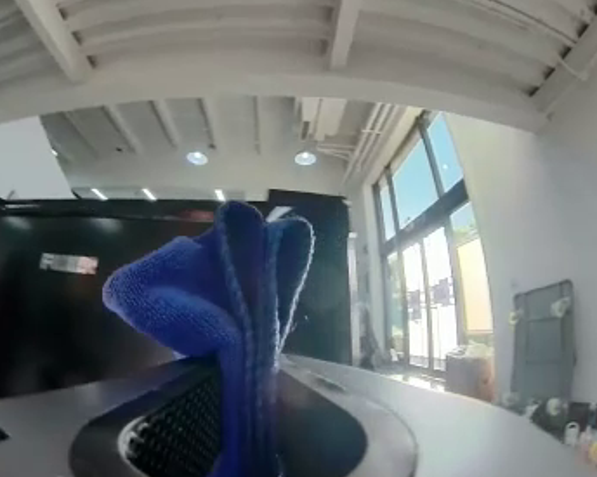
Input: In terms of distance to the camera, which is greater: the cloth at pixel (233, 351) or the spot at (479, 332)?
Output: the spot at (479, 332)
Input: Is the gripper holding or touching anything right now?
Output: Yes, a blue cloth is bunched up at the gripper.
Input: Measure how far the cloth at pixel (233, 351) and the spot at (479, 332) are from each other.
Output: 161.0 inches
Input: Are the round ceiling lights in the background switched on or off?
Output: They look switched on, as they are glowing brightly.
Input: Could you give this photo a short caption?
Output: Robot gripper's view inside a bright, high-ceilinged room
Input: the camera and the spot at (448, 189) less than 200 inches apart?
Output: yes
